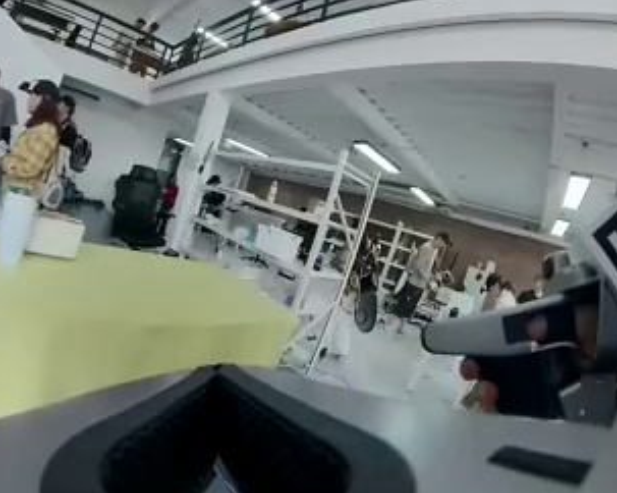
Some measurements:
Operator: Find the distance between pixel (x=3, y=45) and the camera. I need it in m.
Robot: 1.88 metres
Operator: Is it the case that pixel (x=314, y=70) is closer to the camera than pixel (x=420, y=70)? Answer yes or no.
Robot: no
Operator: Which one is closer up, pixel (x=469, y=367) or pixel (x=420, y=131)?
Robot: pixel (x=469, y=367)
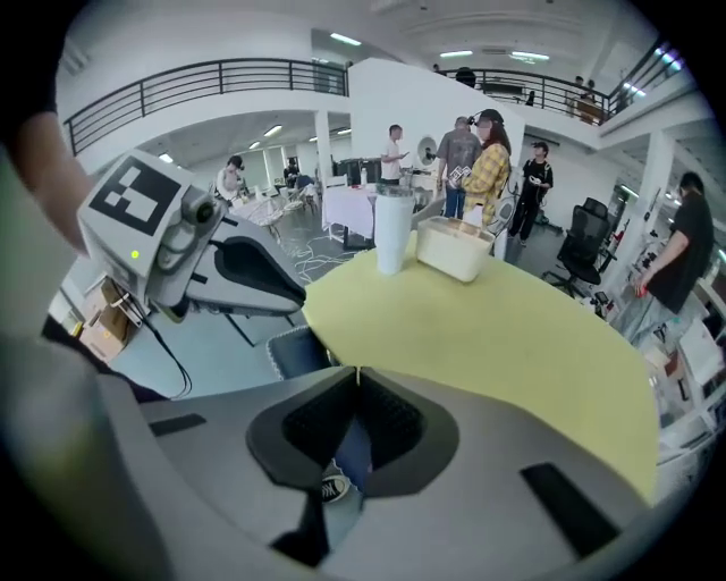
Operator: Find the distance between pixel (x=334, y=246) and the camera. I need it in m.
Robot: 2.28 metres
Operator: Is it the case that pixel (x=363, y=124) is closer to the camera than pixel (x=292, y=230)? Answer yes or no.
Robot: no
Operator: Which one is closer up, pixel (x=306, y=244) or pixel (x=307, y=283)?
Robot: pixel (x=307, y=283)
